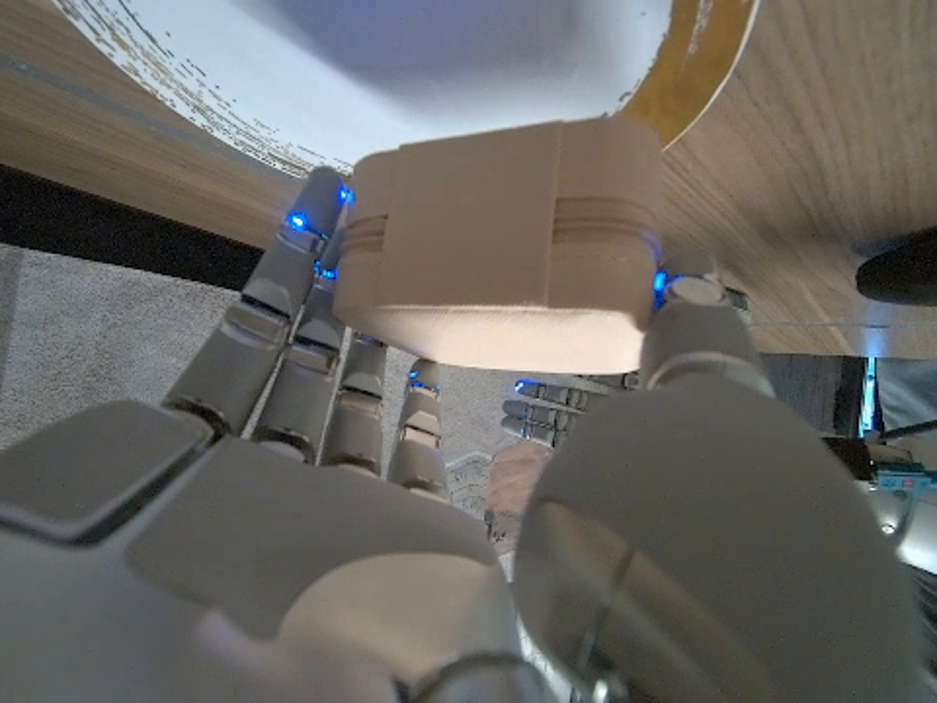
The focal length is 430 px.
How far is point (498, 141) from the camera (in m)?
0.110
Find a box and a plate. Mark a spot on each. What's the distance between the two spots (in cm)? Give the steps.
Box: at (500, 243), depth ≈ 10.7 cm
Plate: at (707, 55), depth ≈ 15.0 cm
Gap across the image ≈ 10.6 cm
Depth gap = 15.0 - 10.7 = 4.3 cm
Straight-line distance = √(gap across the image² + depth gap²) = √(10.6² + 4.3²) = 11.4 cm
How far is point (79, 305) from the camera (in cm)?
42.6
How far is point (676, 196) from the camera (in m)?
0.270
